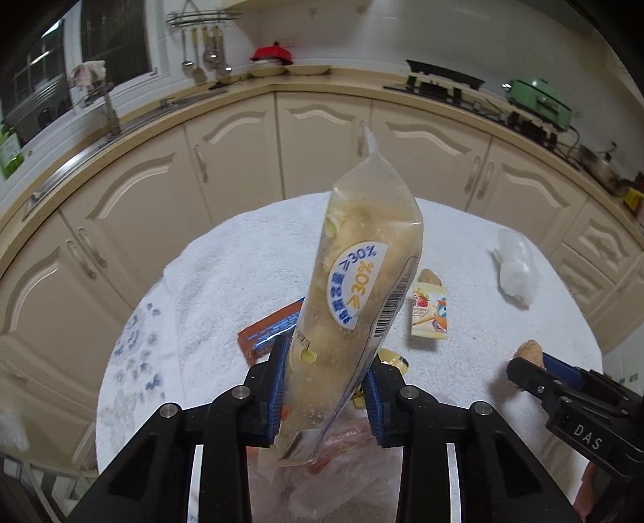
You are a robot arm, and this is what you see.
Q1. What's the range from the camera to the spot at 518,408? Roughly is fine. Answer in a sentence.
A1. The estimated depth of the spot at 518,408 from the camera is 147 millimetres.

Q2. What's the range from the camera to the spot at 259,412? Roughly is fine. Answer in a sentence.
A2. The estimated depth of the spot at 259,412 from the camera is 71 millimetres.

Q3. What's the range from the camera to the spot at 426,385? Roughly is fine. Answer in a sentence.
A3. The estimated depth of the spot at 426,385 from the camera is 168 millimetres.

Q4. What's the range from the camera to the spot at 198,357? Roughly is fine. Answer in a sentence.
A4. The estimated depth of the spot at 198,357 from the camera is 181 millimetres.

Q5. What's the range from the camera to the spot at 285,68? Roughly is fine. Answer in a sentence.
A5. The estimated depth of the spot at 285,68 from the camera is 978 millimetres.

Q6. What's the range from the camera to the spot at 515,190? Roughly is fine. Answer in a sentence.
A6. The estimated depth of the spot at 515,190 from the camera is 617 millimetres.

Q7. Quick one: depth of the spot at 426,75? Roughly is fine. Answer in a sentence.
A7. The distance from the camera to the spot at 426,75 is 600 millimetres.

